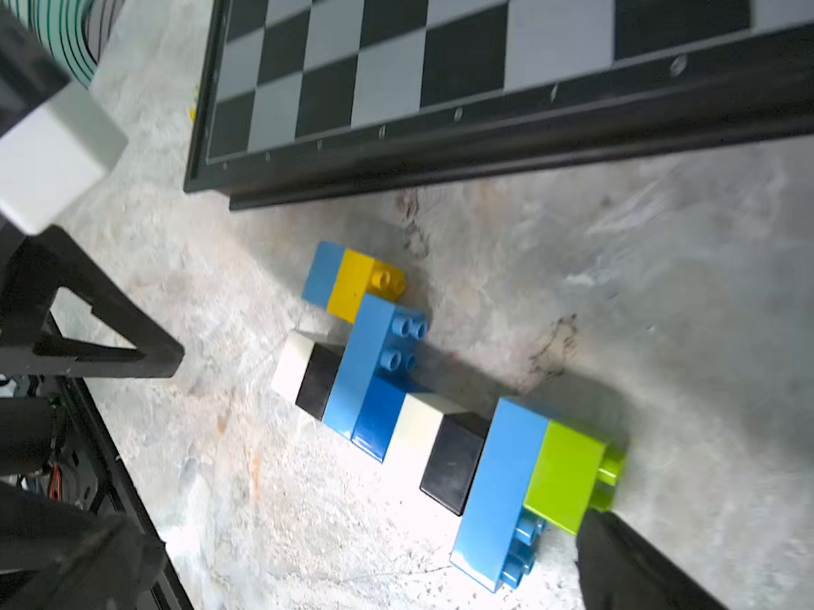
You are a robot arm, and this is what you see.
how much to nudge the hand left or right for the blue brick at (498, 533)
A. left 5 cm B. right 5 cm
B
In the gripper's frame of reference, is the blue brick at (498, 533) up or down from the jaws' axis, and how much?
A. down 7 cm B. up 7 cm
A
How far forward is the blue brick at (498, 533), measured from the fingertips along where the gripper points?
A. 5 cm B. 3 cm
A
